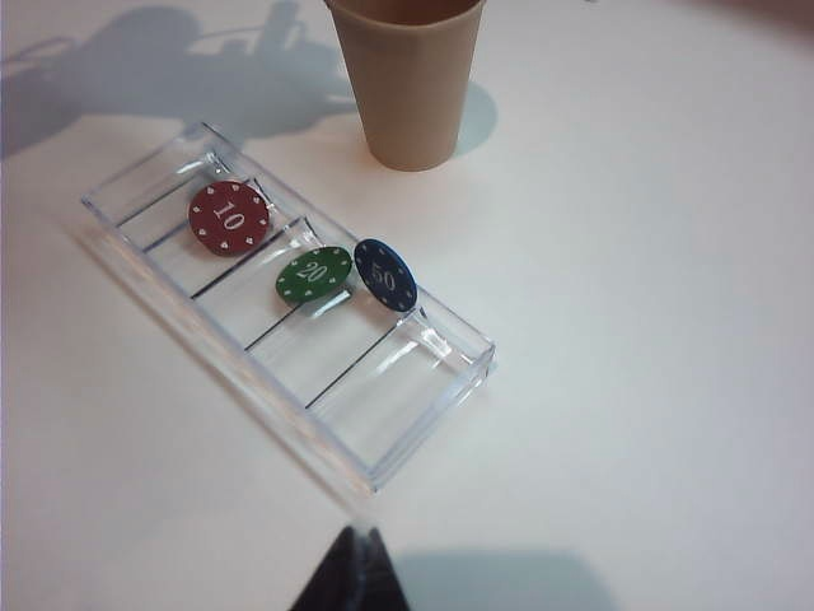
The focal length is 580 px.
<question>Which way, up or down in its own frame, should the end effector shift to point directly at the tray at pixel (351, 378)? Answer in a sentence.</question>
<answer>In the end effector's frame, the vertical direction toward the tray at pixel (351, 378) is down.</answer>
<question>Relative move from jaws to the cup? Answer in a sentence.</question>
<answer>In the end effector's own frame, reaching the cup takes a move of 0.2 cm right, 4.3 cm up and 21.6 cm forward.</answer>
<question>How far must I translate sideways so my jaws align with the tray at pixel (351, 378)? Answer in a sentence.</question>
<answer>The sideways correction needed to align the end effector with the tray is 2.2 cm left.</answer>
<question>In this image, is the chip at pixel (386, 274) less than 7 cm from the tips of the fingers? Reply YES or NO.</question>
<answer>NO</answer>
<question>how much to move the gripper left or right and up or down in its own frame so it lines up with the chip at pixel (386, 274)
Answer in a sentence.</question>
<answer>To center the chip at pixel (386, 274) on the tool axis, the gripper moves 0.7 cm left and 4.3 cm down.</answer>
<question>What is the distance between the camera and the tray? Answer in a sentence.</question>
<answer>Looking through the camera, the tray is about 26.1 cm away.</answer>
